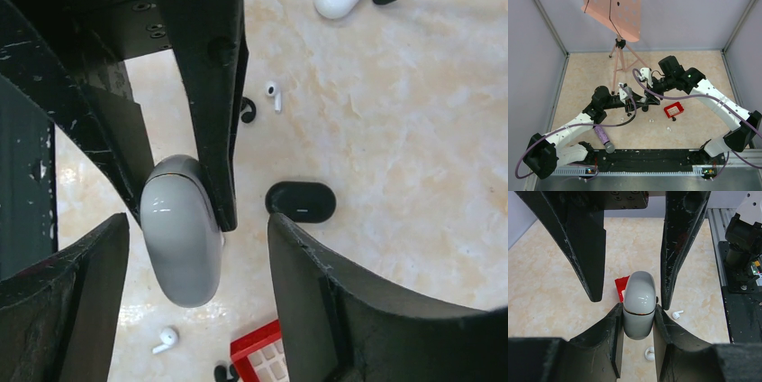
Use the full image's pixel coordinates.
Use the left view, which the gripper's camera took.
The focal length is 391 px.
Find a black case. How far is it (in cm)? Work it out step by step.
Pixel: (302, 202)
Edges: (265, 200), (335, 203)
Size in the image = √((335 - 265)² + (203 - 200)²) = 70 px
Physical size ≈ 6.6 cm
Distance = focal length · physical size / size in the image = 391 · 6.6 / 70 = 36.9 cm
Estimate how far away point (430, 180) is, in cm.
38.5
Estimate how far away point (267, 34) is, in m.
0.40
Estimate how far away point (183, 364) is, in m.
0.39
